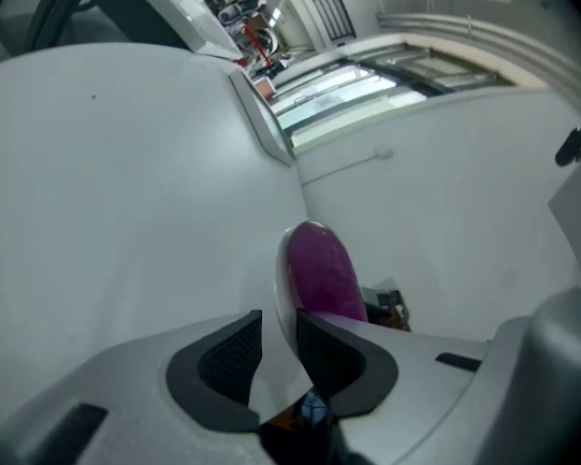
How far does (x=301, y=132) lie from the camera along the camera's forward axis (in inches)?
70.05

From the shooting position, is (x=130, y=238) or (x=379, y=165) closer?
(x=130, y=238)

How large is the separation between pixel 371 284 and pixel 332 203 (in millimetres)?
431

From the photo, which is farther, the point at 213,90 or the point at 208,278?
the point at 213,90

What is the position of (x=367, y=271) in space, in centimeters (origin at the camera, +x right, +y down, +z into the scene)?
(31.6, 15.7, 63.0)

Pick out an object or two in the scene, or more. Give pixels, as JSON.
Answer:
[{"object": "purple eggplant", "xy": [323, 273]}]

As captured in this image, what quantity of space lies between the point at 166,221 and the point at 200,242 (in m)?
0.029

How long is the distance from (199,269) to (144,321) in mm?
49

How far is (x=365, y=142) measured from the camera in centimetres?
91.7

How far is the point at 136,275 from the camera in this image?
0.059 metres

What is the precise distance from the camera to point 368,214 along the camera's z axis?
731 mm

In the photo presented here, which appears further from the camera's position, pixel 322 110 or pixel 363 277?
pixel 322 110

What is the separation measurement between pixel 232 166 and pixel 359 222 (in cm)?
66.8

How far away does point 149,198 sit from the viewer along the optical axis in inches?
3.07

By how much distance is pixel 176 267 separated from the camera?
8.4cm

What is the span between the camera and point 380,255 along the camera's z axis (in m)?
0.638

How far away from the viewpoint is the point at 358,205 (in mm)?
769

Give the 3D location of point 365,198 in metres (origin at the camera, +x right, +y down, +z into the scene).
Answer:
(0.375, -0.169, 0.771)
